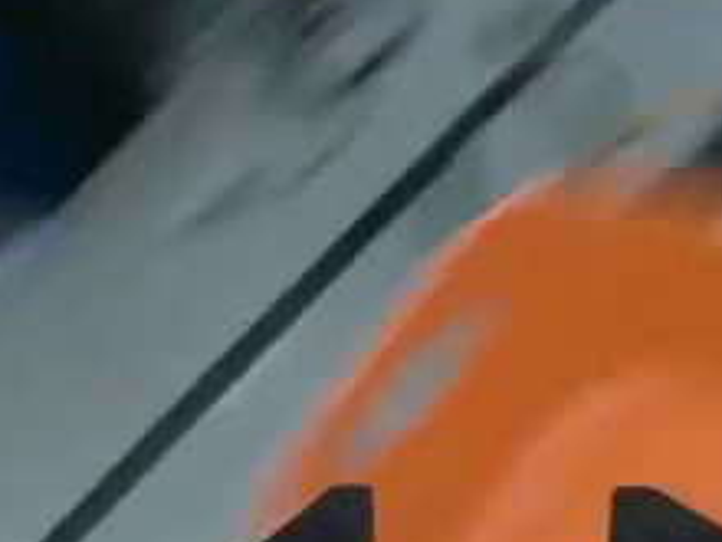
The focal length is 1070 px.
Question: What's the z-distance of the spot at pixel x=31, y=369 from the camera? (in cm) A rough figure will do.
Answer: 201 cm

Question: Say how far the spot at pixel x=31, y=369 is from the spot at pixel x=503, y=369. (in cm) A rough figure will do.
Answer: 183 cm

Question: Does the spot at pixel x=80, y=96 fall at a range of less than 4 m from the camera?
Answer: yep

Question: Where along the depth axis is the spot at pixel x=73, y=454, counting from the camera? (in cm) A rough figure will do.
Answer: 180 cm

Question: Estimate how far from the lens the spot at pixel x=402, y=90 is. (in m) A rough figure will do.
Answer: 2.01 m

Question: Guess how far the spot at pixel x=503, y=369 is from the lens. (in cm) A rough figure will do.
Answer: 30 cm

